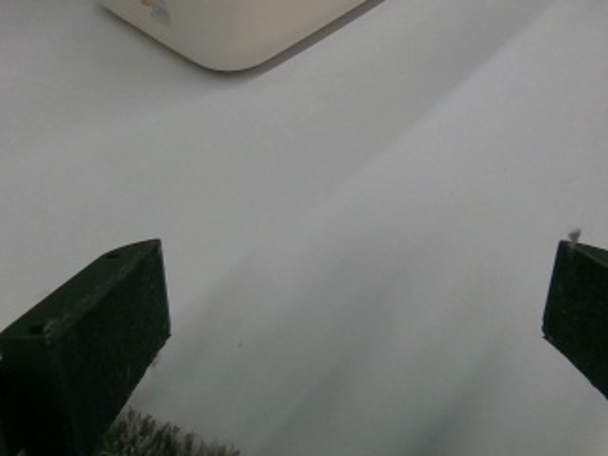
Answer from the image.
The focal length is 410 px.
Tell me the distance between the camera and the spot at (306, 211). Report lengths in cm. That's 17.9 centimetres.
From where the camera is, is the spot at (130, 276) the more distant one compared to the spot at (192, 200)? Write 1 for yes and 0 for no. 0
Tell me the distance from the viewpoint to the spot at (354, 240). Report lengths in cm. Depth: 16.9 centimetres.
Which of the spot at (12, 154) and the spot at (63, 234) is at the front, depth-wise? The spot at (63, 234) is nearer the lens.
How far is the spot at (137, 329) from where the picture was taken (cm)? 8.2 centimetres.
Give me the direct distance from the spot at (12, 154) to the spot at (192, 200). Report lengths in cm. Around 10.5 centimetres, point to point.
